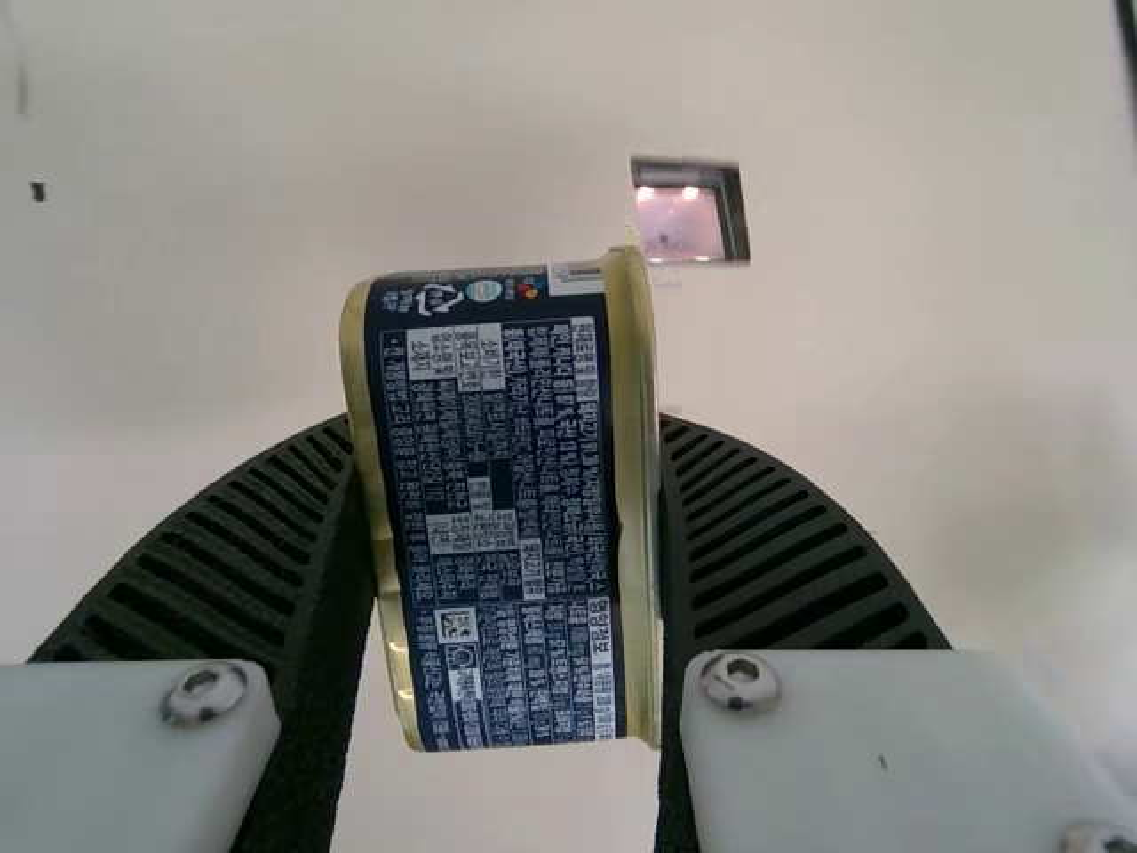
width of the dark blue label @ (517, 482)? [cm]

That'd be about 3.7 cm.

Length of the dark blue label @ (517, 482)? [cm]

It's 8.3 cm long.

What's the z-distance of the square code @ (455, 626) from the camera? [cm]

Its depth is about 11.8 cm.

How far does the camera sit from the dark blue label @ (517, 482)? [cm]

About 11.2 cm.

